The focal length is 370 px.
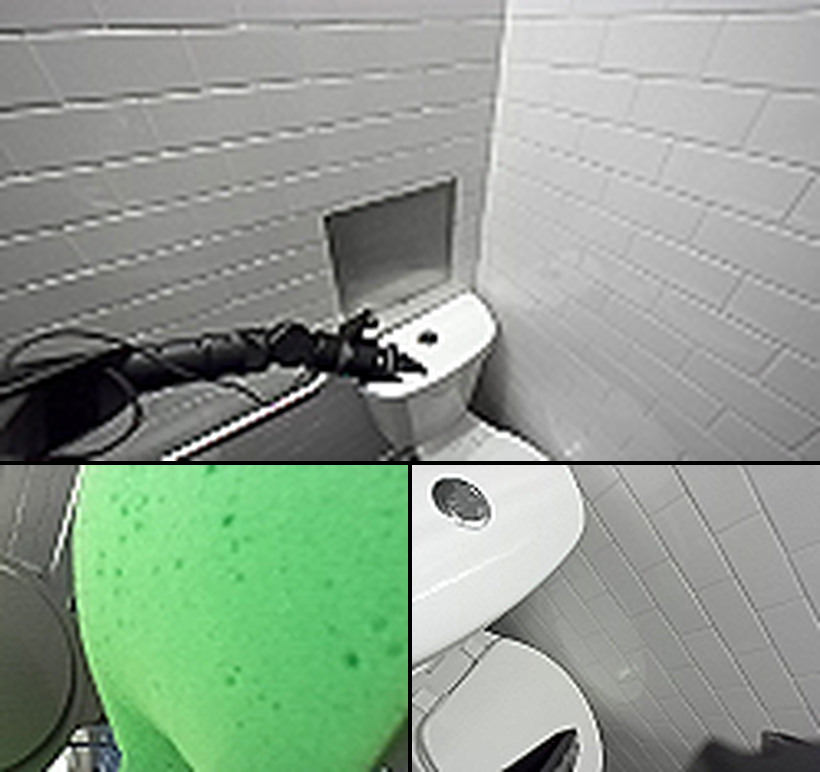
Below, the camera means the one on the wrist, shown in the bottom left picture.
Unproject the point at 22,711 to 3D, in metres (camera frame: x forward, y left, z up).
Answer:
(0.176, 0.089, -0.046)

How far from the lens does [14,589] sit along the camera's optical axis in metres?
0.19

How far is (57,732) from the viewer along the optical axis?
0.614 ft

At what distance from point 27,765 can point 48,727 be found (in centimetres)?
2.0

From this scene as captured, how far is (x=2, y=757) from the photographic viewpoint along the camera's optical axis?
167 mm

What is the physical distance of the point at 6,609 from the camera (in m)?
0.18

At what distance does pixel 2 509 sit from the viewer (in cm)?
94.8

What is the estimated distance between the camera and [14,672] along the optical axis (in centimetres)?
17.7

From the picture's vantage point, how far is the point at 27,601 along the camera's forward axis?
190 mm

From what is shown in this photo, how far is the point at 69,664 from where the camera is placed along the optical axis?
19.6 centimetres

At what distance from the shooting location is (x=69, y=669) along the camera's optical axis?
196 millimetres

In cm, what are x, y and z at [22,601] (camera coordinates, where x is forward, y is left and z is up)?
(18.8, 9.5, 0.9)

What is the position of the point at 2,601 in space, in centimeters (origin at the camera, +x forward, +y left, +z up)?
(18.1, 10.3, 0.9)
